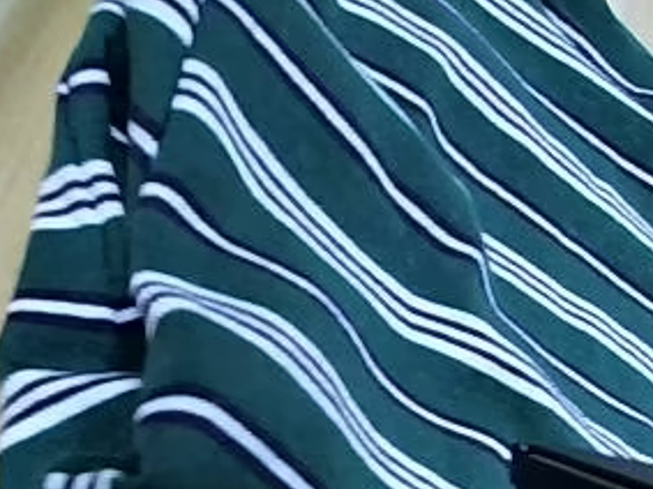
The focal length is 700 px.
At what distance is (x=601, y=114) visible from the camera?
23.8cm

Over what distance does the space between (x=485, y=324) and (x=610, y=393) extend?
54 millimetres

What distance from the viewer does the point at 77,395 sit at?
0.106 metres

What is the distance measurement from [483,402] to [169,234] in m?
0.076

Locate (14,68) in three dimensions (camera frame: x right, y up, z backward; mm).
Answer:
(-59, 33, -137)

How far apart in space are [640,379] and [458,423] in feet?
0.264

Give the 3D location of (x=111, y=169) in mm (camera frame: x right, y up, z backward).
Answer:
(-39, 13, -128)

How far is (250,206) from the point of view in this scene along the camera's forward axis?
0.134 meters

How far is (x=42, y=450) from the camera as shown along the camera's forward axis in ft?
0.329

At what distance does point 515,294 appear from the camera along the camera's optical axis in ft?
0.610

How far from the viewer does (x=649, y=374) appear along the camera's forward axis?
20.2cm

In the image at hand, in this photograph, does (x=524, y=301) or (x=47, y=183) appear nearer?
(x=47, y=183)

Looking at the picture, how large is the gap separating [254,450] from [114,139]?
0.212 feet

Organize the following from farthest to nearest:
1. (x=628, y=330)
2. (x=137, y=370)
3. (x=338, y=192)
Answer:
(x=628, y=330), (x=338, y=192), (x=137, y=370)

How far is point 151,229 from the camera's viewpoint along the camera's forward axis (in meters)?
0.122

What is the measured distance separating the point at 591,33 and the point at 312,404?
0.600ft

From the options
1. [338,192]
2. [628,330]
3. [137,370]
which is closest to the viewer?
[137,370]

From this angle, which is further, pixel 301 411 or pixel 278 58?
pixel 278 58

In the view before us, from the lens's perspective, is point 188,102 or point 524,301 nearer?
point 188,102

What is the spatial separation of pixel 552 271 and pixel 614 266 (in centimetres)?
2.5

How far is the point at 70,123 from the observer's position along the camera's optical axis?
13.2 cm

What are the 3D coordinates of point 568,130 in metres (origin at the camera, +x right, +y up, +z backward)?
(0.071, 0.032, -0.230)

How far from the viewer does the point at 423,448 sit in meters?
0.135
